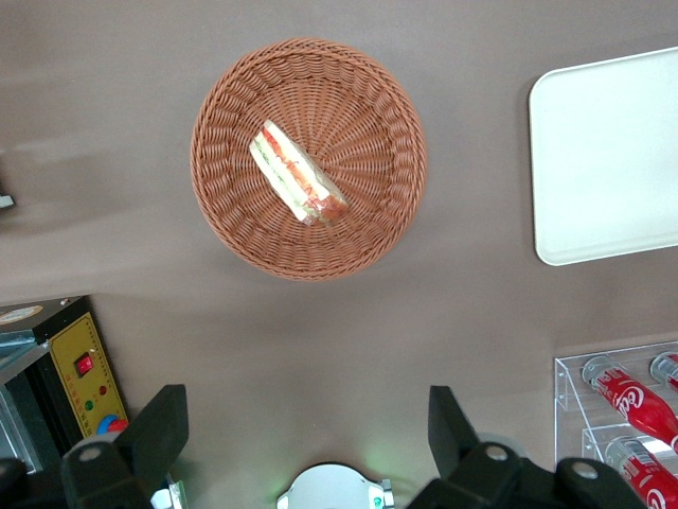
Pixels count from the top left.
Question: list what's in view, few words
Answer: wicker basket, wrapped sandwich, white tray, red bottles in clear bin, black machine with yellow panel, white rounded device, gripper fingers

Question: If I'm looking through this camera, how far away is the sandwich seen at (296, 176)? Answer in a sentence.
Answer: From the lens, the sandwich seen at (296, 176) is about 46.4cm away.

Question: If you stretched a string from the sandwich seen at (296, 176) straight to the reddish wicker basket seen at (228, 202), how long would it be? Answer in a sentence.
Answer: Taking depth into account, the sandwich seen at (296, 176) and the reddish wicker basket seen at (228, 202) are 13.2cm apart.

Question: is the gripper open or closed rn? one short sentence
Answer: The gripper is open.

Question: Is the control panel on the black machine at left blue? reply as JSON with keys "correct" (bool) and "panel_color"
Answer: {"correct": false, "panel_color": "yellow"}

